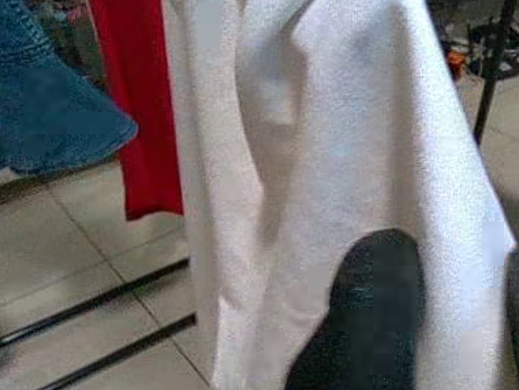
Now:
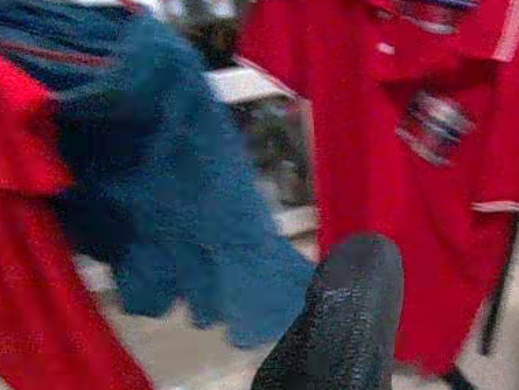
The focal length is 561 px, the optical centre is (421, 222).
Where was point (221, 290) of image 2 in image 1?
out of view
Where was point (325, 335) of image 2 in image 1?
on the gripper
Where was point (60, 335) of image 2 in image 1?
out of view
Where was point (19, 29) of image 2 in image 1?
out of view
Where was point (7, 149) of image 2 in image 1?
out of view
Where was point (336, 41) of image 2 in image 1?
out of view
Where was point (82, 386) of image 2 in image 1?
out of view
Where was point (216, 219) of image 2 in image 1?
out of view
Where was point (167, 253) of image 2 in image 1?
out of view
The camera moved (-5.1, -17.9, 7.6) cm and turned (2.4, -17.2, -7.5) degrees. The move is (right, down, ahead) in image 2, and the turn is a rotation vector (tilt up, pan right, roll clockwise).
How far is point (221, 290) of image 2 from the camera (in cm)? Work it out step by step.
Same point in image 1: out of view, so can't triangulate
Depth by eye ≈ 56.9 cm
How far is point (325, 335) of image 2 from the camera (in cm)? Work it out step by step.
Same point in image 1: it moves with the camera, so can't triangulate
Depth by eye ≈ 6.8 cm
